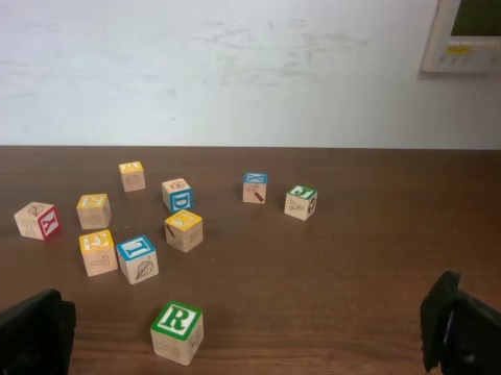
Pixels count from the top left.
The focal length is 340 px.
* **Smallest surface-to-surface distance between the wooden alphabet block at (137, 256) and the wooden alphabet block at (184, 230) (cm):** 3.0
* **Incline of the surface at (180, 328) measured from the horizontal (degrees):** 2
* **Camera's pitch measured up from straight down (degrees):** 60
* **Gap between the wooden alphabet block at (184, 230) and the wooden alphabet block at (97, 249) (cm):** 5.5
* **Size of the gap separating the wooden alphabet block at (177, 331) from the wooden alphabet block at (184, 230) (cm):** 9.6
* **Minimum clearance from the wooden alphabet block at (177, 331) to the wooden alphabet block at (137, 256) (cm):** 6.6
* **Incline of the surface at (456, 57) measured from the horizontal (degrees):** 89
